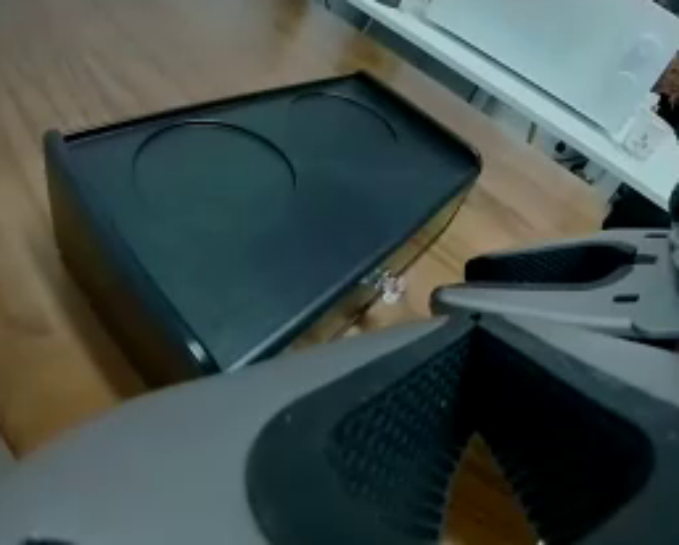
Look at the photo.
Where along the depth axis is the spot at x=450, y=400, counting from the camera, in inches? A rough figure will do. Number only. 4
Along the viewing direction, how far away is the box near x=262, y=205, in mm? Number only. 205
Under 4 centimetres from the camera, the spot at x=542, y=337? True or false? False.
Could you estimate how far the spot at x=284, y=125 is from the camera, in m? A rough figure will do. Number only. 0.25
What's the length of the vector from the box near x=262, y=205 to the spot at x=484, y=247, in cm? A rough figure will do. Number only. 22
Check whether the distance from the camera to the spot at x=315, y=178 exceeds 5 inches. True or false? True.
